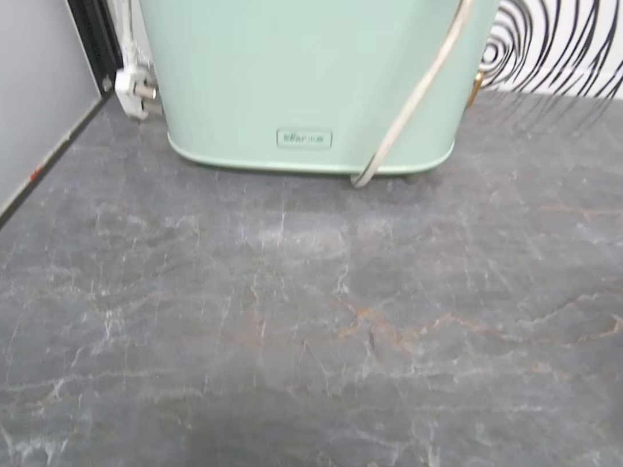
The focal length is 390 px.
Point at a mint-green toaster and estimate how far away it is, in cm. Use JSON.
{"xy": [305, 43], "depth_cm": 22.2}
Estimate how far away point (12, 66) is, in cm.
34.9
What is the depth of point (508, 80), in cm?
43.4
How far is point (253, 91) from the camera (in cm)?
24.7
